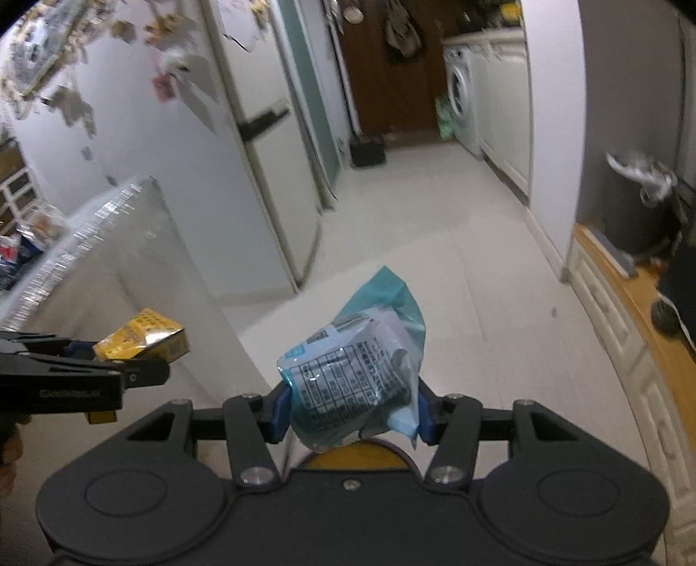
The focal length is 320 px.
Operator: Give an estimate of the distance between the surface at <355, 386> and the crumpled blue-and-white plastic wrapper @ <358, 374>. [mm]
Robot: 5
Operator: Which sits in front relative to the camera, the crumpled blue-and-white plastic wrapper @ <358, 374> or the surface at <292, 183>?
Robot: crumpled blue-and-white plastic wrapper @ <358, 374>
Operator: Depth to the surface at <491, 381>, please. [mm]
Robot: 854
